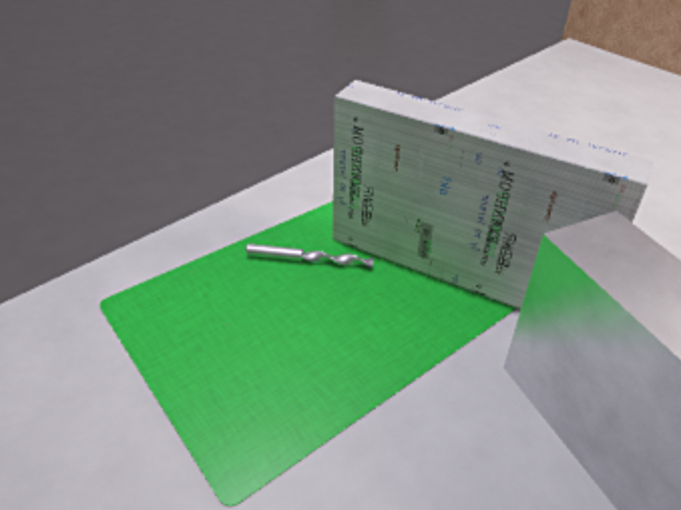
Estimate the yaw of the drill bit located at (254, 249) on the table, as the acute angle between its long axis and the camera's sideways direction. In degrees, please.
Roughly 8 deg

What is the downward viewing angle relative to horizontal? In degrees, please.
Roughly 42 deg

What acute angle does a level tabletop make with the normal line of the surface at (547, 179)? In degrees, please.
Roughly 0 deg

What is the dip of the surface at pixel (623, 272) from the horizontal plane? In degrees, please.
Roughly 0 deg

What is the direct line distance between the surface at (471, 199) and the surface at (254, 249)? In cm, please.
Roughly 19.4 cm

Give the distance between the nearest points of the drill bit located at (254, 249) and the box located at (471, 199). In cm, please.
Roughly 1.0 cm

